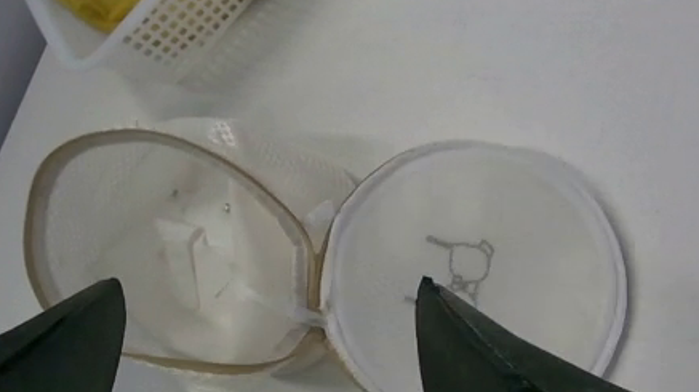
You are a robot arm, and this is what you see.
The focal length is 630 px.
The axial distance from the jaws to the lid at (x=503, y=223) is 151 millimeters.
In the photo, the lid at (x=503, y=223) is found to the right of the gripper.
